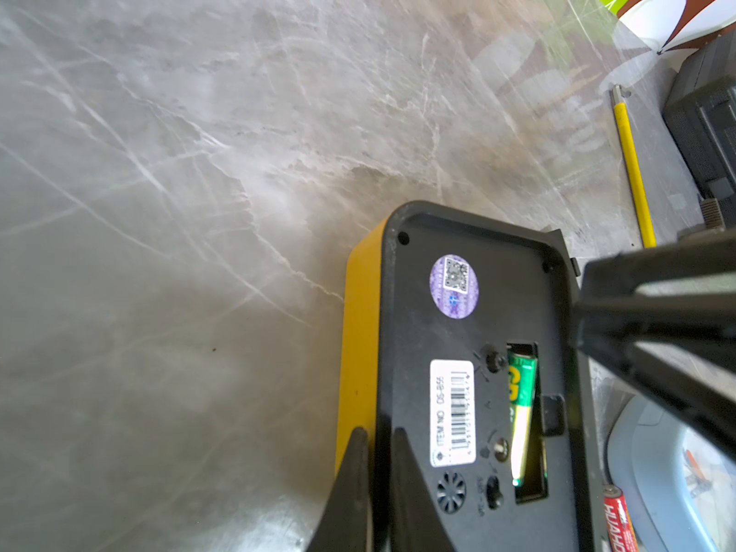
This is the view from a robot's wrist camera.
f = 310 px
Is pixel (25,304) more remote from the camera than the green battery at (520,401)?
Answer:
no
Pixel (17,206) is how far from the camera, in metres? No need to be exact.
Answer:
roughly 0.10 m
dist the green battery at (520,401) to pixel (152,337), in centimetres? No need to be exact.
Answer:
roughly 14 cm
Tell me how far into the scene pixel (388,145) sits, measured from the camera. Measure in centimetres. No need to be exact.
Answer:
roughly 17 cm
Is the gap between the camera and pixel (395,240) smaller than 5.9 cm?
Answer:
no
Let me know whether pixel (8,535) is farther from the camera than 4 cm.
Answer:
yes
